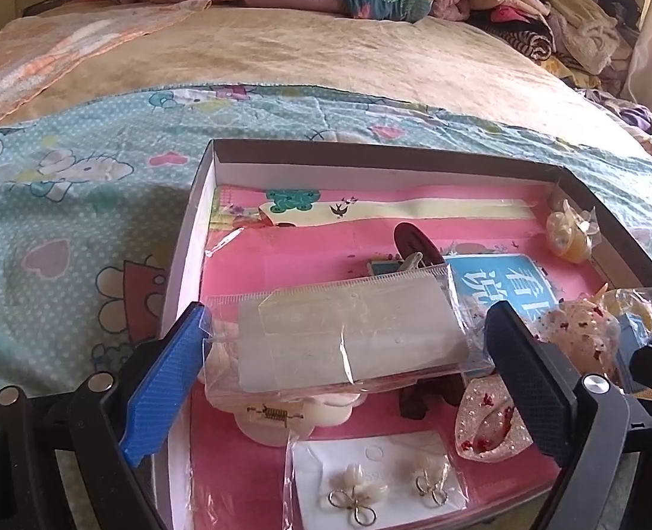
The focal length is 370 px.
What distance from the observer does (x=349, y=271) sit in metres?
0.209

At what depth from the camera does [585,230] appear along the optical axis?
0.225 meters

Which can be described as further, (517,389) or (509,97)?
(509,97)

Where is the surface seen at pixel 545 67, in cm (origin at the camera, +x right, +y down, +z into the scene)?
(97.0, -83.9, 123.8)

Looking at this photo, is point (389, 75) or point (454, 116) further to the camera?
point (389, 75)

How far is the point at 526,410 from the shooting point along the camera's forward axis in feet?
0.261

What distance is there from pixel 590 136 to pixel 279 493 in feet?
2.175

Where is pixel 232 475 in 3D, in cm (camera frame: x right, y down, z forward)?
(-3.7, 8.4, 12.6)

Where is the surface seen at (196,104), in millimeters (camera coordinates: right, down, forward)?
(-136, -159, 335)

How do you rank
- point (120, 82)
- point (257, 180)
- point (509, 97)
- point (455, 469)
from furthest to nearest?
point (509, 97)
point (120, 82)
point (257, 180)
point (455, 469)

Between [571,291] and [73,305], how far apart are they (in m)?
0.310

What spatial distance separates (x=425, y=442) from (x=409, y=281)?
0.073 m

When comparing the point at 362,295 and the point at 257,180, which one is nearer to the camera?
the point at 362,295

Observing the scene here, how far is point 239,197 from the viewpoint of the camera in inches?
9.57

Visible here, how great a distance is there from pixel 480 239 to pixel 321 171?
123 millimetres

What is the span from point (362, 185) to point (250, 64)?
11.85 inches

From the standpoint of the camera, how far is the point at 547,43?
117.4 cm

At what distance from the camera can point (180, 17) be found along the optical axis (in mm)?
709

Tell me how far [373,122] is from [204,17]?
0.682m

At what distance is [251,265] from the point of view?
0.203 meters

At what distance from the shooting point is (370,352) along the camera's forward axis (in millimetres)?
108

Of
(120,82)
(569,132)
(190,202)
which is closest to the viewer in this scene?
(190,202)

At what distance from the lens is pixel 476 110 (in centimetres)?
45.1
